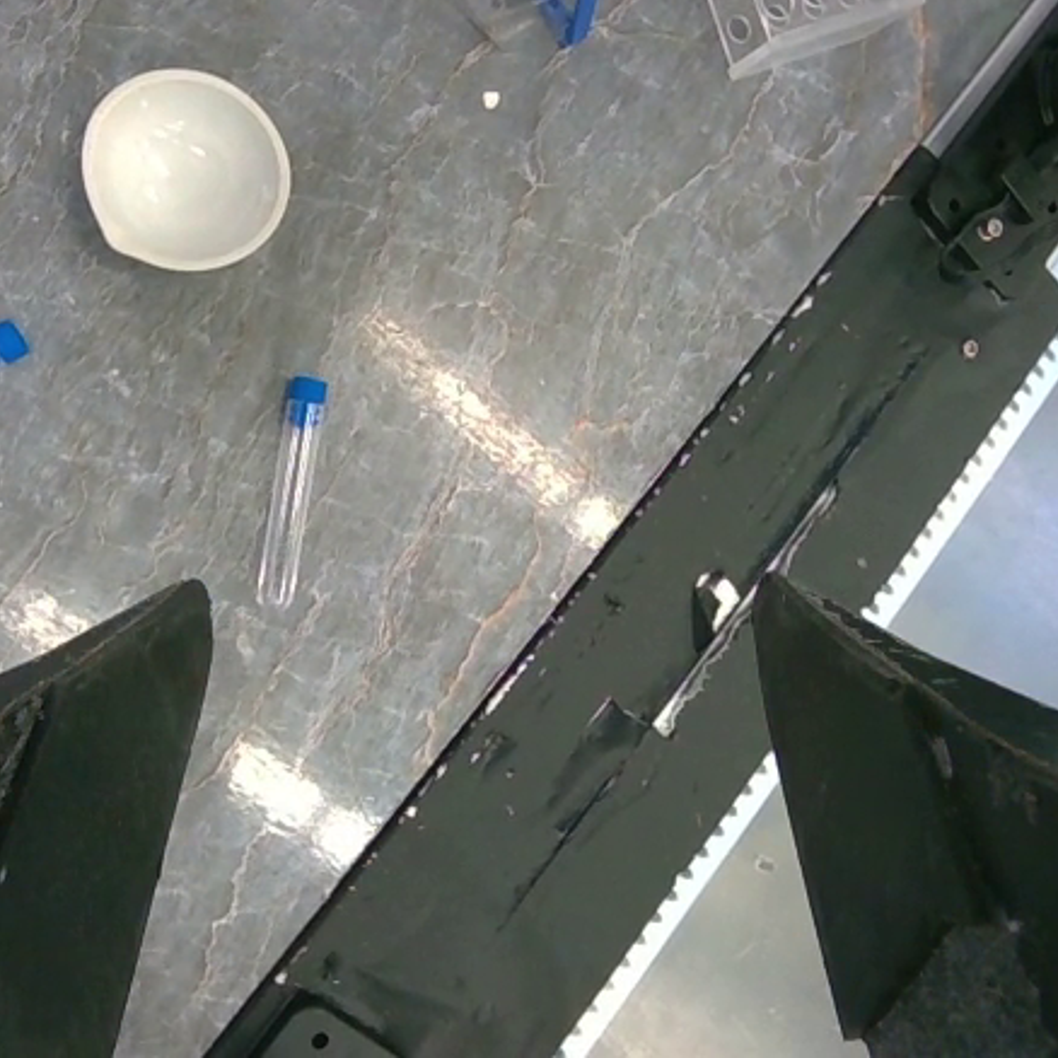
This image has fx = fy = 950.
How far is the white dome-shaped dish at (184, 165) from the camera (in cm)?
30.1
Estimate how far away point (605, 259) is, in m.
0.379
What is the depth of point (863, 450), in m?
0.416
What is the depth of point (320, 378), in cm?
34.6
